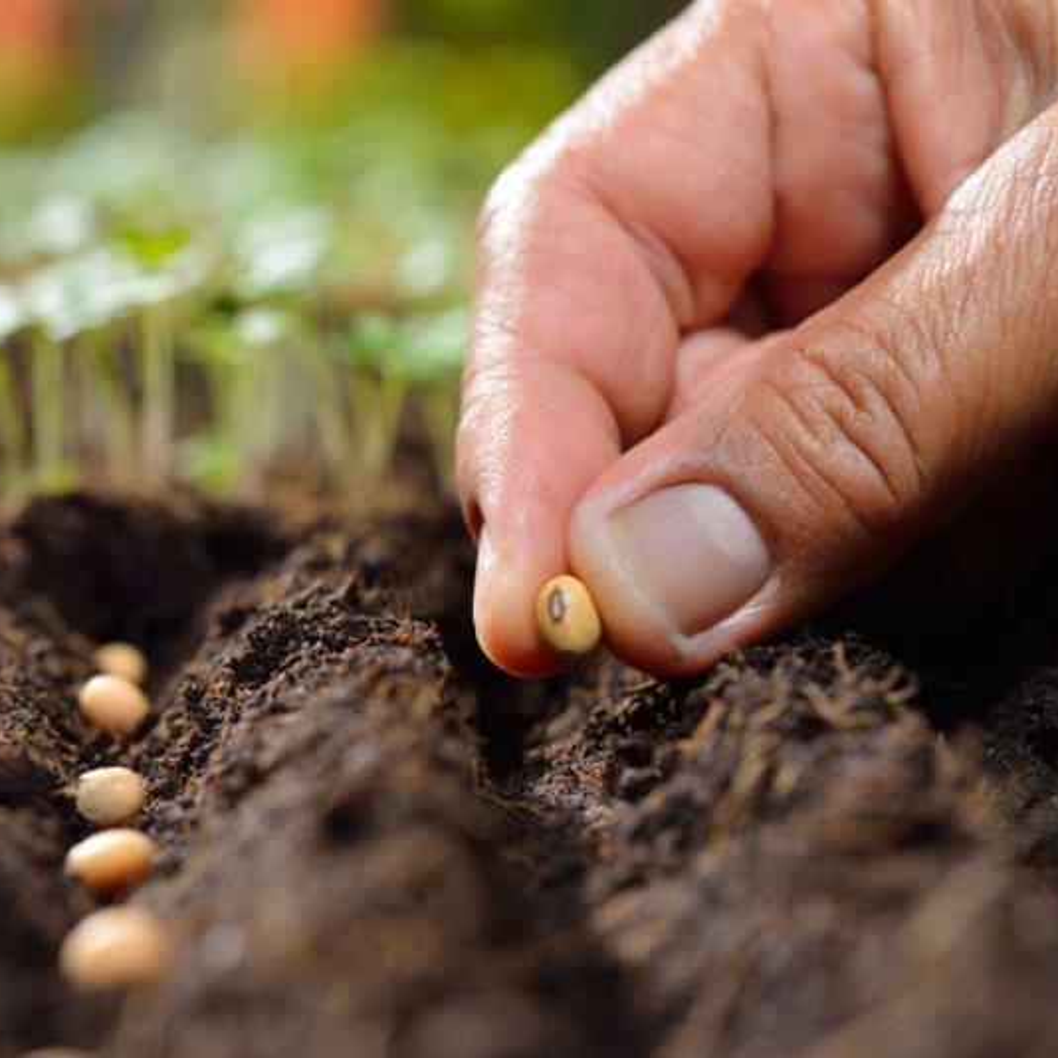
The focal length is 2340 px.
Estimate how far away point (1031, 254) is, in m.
0.214
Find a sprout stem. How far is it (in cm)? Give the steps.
Location: (157, 399)
Opposite edges: (155, 310), (159, 488)
Apparent size = sqrt((159 - 155)**2 + (488 - 310)**2) = 178 px
Actual size ~ 2.4 cm
Depth = focal length * actual size / apparent size = 2340 * 2.4 / 178 = 31.6 cm
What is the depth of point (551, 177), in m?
0.264
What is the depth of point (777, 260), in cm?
27.7
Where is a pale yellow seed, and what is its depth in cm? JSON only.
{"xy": [115, 950], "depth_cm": 18.3}
